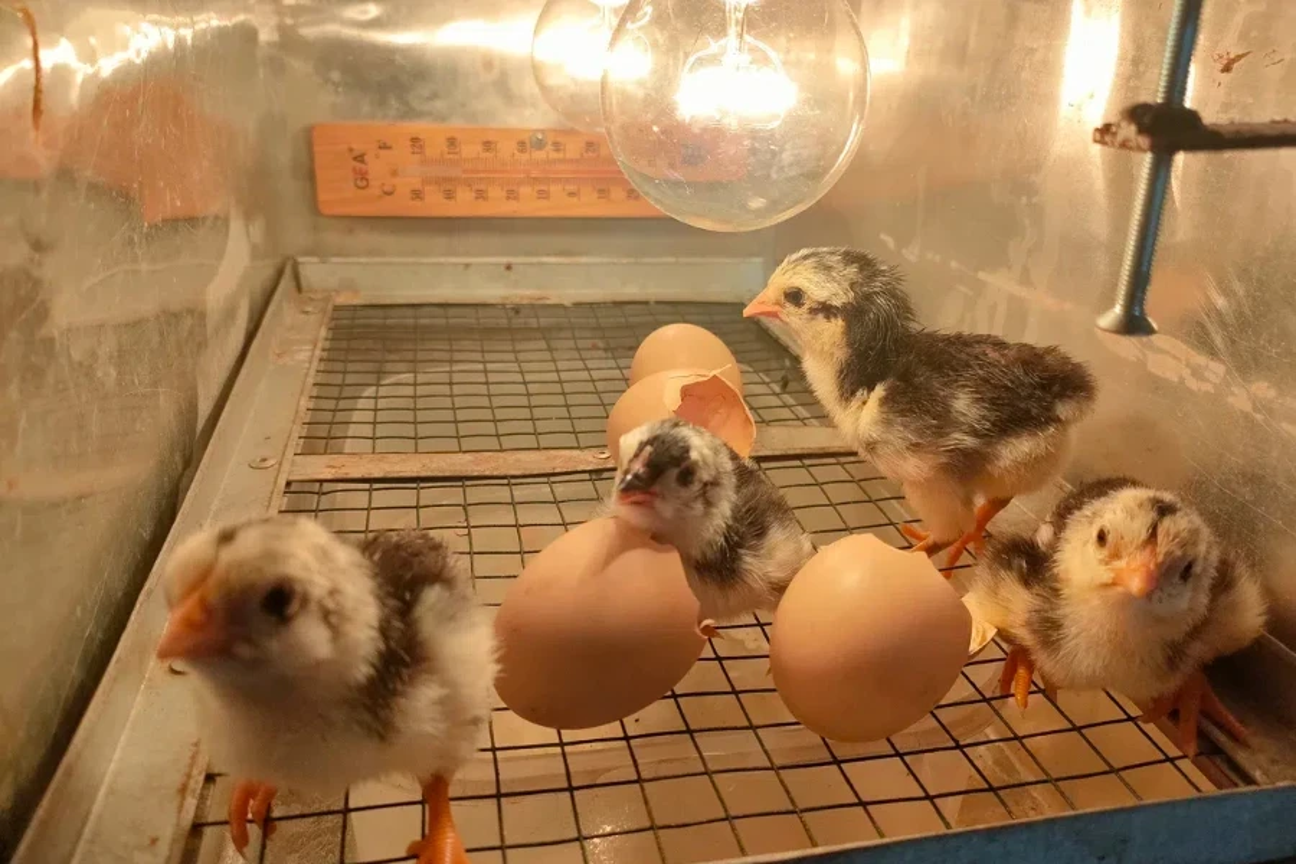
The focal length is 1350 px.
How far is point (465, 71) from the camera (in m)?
0.57
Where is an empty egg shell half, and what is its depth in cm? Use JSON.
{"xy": [867, 640], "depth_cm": 30.3}
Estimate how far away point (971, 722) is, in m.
0.35
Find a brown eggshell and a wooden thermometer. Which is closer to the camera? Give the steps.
Brown eggshell: at (595, 628), depth ≈ 29.8 cm
Wooden thermometer: at (467, 172), depth ≈ 58.3 cm
Comparison: 29.8 < 58.3
Closer to the camera: brown eggshell
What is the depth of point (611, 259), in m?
0.61
